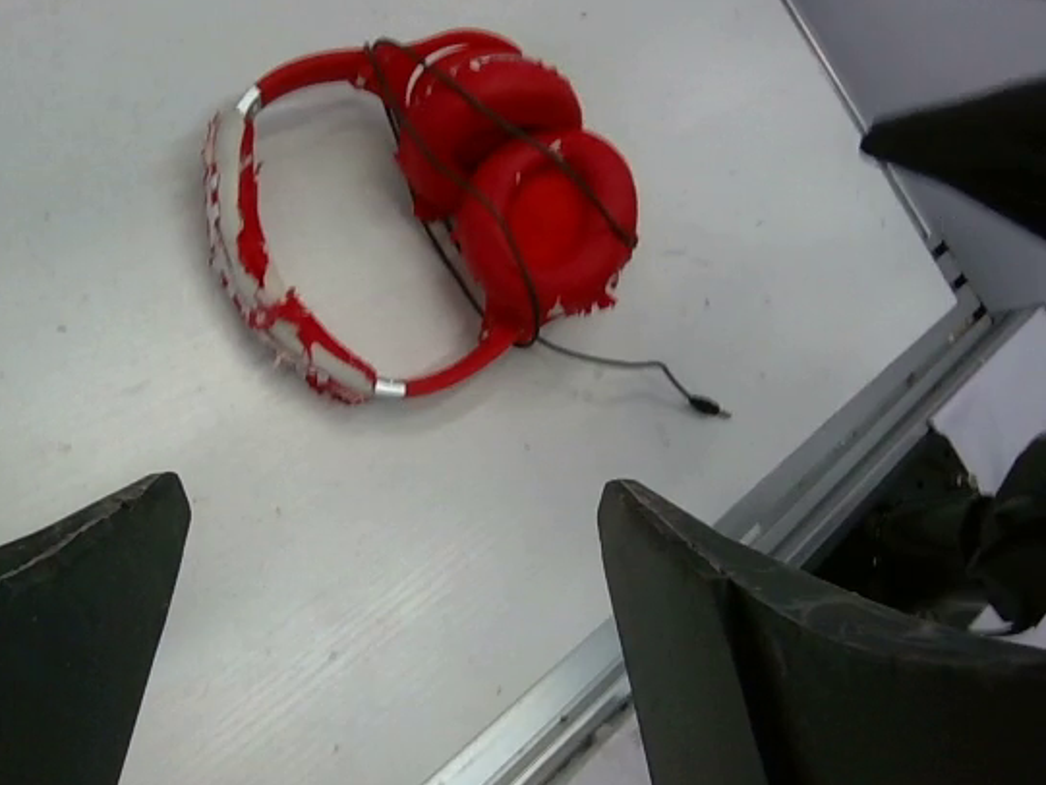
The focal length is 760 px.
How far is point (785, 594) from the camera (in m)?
0.087
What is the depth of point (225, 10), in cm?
37.4
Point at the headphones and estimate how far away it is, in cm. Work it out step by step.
Position in the image: (532, 194)
Edges: (231, 294), (580, 119)
Apparent span = √((580 − 231)² + (294 − 119)²) = 390 px
True span ≈ 18.6 cm
Distance from the camera = focal length × true span ÷ apparent span = 760 × 18.6 ÷ 390 = 36.2 cm
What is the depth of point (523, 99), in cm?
33.9
